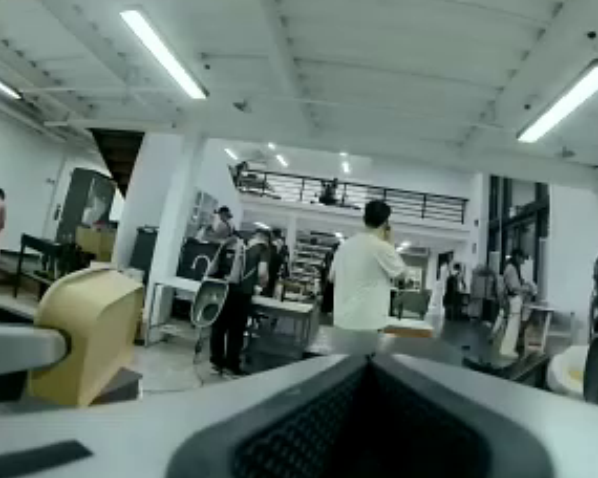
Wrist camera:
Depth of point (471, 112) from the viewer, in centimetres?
Estimated at 264.0 centimetres.

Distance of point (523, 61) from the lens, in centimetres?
Roughly 173.1 centimetres.

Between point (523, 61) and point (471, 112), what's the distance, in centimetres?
~91.3 centimetres

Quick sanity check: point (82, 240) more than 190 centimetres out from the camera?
Yes.

